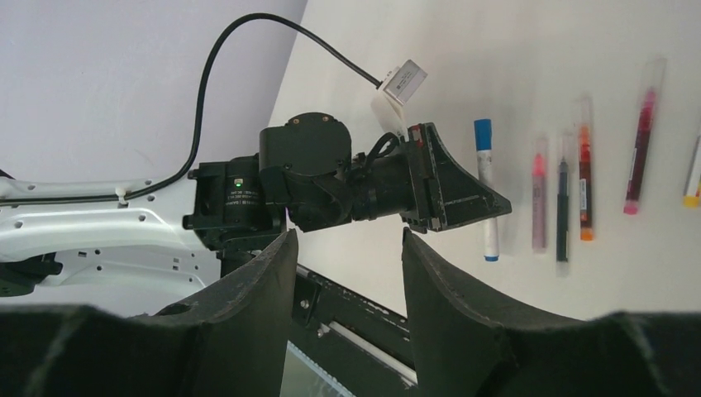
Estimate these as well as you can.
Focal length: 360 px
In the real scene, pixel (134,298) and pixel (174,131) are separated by 370 millimeters, point to point.
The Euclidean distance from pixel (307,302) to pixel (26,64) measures 625 millimeters.
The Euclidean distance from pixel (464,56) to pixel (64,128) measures 703 millimeters.
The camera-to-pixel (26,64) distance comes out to 603 millimeters.
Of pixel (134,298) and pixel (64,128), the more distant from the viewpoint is pixel (134,298).
